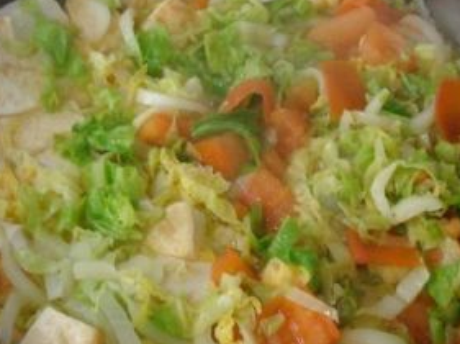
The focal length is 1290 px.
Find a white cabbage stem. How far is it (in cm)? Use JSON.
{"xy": [169, 102], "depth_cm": 51.7}
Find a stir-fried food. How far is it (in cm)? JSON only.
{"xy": [244, 200], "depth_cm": 49.1}
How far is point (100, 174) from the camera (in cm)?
48.8
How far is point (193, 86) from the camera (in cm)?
53.0
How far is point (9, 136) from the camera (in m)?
0.519
